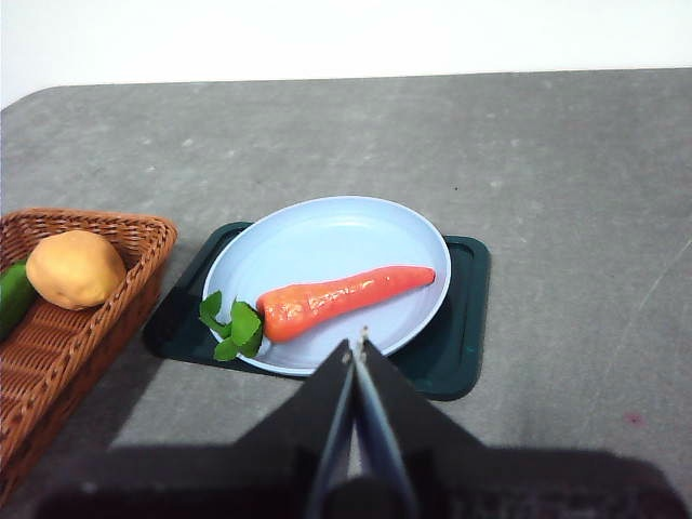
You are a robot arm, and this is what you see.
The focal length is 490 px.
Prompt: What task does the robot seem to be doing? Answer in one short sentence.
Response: It seems to be moving toy food between a basket and a plate.

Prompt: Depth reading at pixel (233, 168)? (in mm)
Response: Somewhere near 604 mm.

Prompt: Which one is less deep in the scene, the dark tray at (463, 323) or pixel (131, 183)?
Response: Should be the dark tray at (463, 323).

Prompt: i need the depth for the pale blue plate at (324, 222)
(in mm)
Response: About 461 mm from the camera.

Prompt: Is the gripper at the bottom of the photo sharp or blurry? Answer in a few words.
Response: Blurry and out of focus

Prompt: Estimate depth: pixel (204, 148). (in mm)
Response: Maybe 651 mm.

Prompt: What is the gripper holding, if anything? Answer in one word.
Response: Nothing

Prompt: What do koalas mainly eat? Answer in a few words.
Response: Eucalyptus leaves

